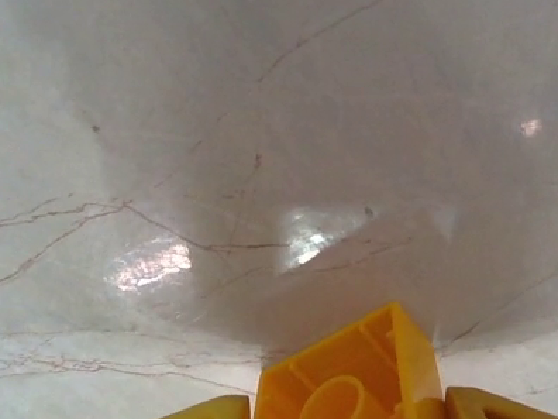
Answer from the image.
### Tell me the distance between the camera and the surface at (312, 51).
(1) 3.1 inches
(2) 6.8 inches
(3) 1.4 inches
1

### Checking: how far is the surface at (548, 129) from the surface at (21, 83)?
(1) 2.2 inches
(2) 1.5 inches
(3) 3.1 inches
(4) 4.4 inches
3

### The surface at (499, 137) is how far from the camera?
(1) 3.2 inches
(2) 6.6 inches
1

### For this photo, is the surface at (402, 38) or the surface at (275, 398) closer to the camera?
(1) the surface at (275, 398)
(2) the surface at (402, 38)
2

### So how far away from us is the surface at (21, 83) in this picture?
(1) 3.4 inches
(2) 6.0 inches
1

### Estimate depth: the surface at (548, 129).
(1) 3.2 inches
(2) 5.2 inches
1

### How much distance separates the camera from the surface at (278, 399)?
(1) 5.7 inches
(2) 3.9 inches
(3) 2.6 inches
(4) 8.3 inches
2

